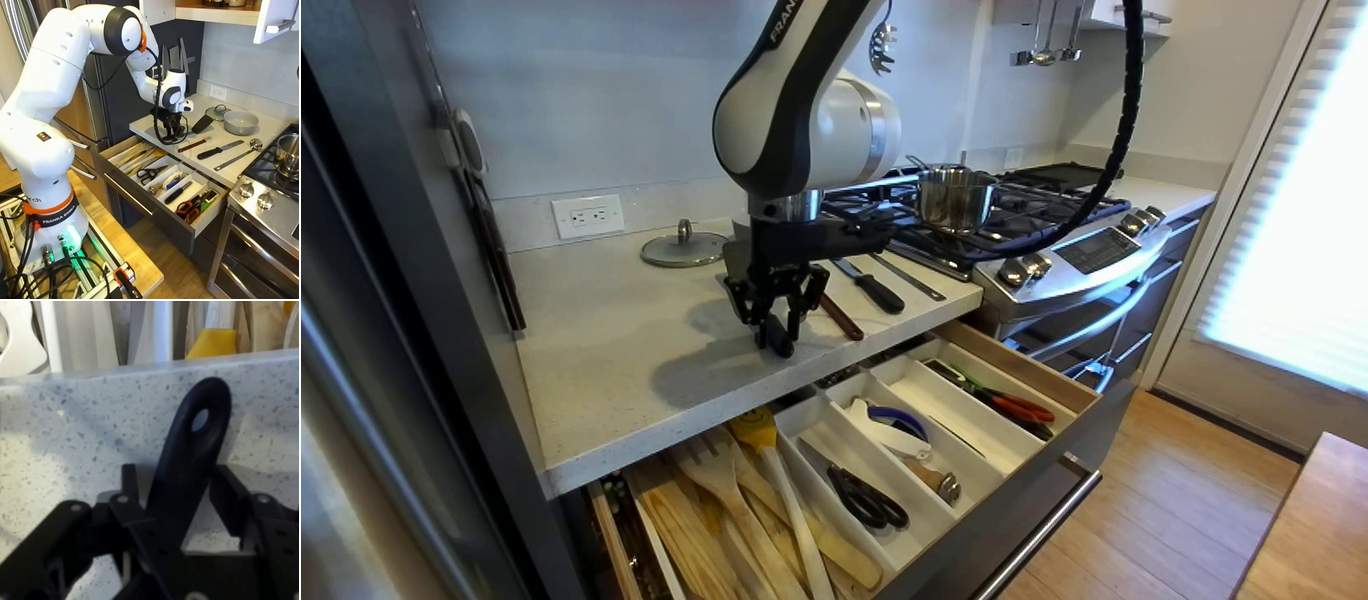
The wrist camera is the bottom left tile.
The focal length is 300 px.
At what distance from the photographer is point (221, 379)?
153 mm

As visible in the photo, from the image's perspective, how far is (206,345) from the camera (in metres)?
0.248

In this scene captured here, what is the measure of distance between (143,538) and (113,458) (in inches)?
2.96

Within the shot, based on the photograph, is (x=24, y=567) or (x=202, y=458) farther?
(x=202, y=458)

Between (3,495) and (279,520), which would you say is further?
(3,495)

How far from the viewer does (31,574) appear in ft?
0.270

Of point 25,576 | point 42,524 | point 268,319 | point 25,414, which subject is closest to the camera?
point 25,576

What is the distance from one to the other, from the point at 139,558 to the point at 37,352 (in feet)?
0.749

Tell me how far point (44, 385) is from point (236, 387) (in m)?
0.095

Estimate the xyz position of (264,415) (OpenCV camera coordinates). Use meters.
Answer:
(0.060, -0.019, 0.168)

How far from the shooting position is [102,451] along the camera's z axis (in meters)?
0.160

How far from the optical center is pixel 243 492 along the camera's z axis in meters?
0.138

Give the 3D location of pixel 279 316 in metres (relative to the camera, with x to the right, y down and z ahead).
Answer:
(0.102, -0.107, 0.256)

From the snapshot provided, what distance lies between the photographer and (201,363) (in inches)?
6.28

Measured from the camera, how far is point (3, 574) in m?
0.081

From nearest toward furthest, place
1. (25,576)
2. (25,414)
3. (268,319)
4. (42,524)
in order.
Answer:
1. (25,576)
2. (42,524)
3. (25,414)
4. (268,319)

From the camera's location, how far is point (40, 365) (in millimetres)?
265

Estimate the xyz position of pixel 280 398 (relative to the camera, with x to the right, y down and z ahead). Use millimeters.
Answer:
(67, -27, 166)

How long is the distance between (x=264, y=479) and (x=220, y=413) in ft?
0.183

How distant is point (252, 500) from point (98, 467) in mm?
78

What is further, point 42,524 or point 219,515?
point 219,515

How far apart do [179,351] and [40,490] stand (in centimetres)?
16.7

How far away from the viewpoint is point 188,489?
6.31 inches
